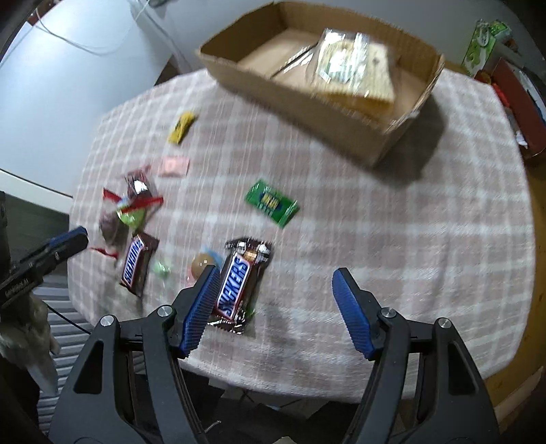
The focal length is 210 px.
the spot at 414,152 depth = 168 millimeters.
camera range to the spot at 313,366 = 149 millimeters.
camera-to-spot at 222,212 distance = 204 millimeters.
